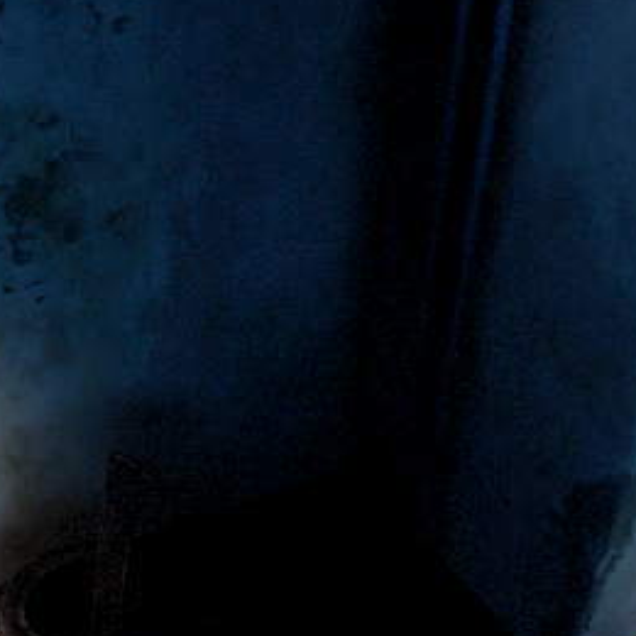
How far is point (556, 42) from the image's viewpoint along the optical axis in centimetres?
258

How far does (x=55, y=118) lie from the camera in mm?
2783

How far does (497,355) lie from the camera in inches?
124

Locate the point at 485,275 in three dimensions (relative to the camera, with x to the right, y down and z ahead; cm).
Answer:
(66, -15, 311)

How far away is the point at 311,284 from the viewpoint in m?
3.67

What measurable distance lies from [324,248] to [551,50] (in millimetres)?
1348

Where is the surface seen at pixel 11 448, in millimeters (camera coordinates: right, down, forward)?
(-1292, 567, 3253)

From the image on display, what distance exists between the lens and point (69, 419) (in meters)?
3.33

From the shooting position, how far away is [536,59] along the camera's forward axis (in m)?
2.67

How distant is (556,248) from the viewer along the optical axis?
9.02 feet

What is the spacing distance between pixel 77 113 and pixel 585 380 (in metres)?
2.01

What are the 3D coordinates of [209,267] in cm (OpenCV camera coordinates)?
(-46, -19, 335)

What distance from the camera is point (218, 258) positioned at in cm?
335

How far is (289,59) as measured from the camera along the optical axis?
313cm

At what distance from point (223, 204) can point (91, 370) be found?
2.91 ft
